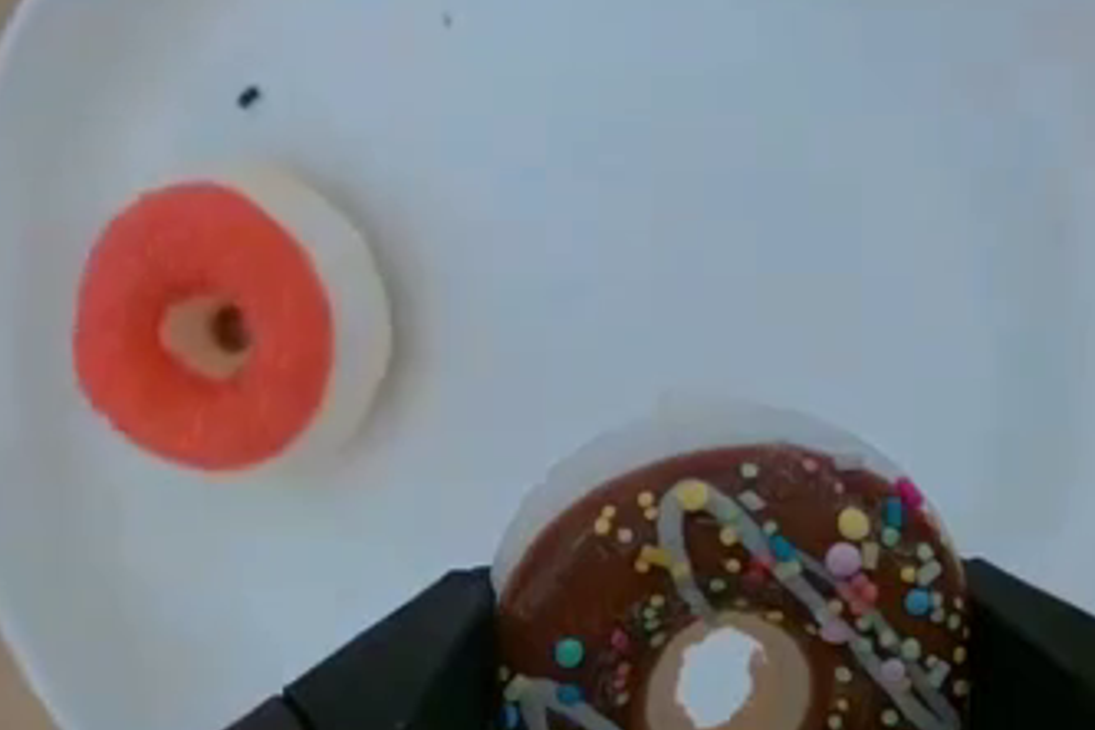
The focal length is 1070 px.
[request] Okay, so there's the brown donut seen at column 698, row 544. Is the white plate seen at column 725, row 97 farther from the camera than that, or closer?
1: farther
2: closer
[reply] 1
[request] Is the tiny red donut seen at column 192, row 248 too wide to go between the gripper's fingers at their full opening of 9 cm?
1: No
2: Yes
[reply] 1
[request] If a person carried the brown donut seen at column 698, row 544 to the tiny red donut seen at column 192, row 248, would they be moving it farther from the camera or closer to the camera?
1: farther
2: closer
[reply] 1
[request] From the camera's view, does the brown donut seen at column 698, row 544 sit to the right or to the left of the tiny red donut seen at column 192, row 248?
1: left
2: right
[reply] 2
[request] So in this shot, is the tiny red donut seen at column 192, row 248 right or left of the white plate seen at column 725, row 97?
1: right
2: left
[reply] 2
